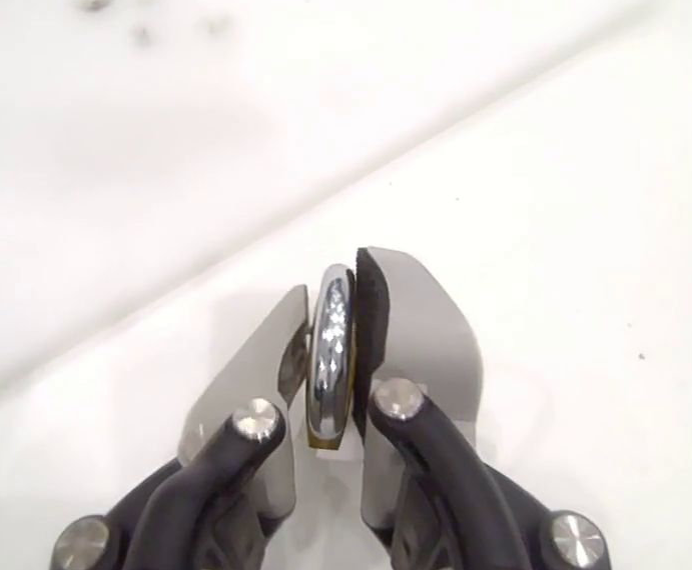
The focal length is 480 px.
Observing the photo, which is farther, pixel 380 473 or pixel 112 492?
pixel 112 492

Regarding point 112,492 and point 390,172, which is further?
point 390,172

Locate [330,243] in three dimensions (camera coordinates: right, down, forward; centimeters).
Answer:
(-0.5, -1.4, 16.1)

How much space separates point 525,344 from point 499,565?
10.1 cm

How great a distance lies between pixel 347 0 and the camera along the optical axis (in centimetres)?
18.4

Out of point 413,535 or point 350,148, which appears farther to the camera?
point 350,148

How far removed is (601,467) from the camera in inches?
5.78

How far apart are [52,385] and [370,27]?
0.17 metres

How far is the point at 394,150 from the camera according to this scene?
0.17m

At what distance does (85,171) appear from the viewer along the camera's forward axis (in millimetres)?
163

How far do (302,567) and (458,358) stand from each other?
93 millimetres

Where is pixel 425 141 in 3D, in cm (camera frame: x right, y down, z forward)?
(2.8, -5.1, 17.1)

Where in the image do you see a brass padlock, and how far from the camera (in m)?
[332,365], 0.086 m

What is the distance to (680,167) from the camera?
17.3cm

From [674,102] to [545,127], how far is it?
0.05m

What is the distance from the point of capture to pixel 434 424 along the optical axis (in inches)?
2.83

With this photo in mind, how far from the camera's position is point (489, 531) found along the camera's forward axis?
65 mm

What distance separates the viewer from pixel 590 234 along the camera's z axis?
0.17 meters
